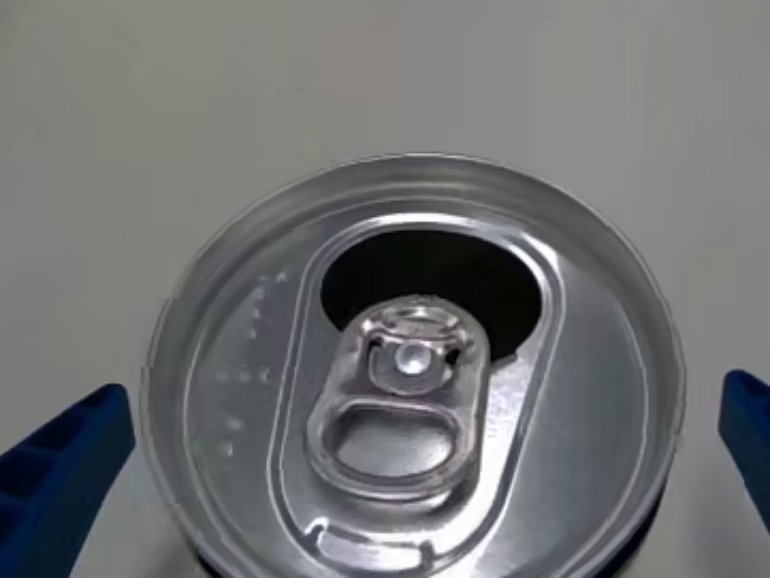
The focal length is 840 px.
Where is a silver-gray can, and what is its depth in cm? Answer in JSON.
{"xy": [421, 457], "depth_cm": 7.7}
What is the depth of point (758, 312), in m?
0.20
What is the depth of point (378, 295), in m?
0.10
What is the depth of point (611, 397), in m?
0.08
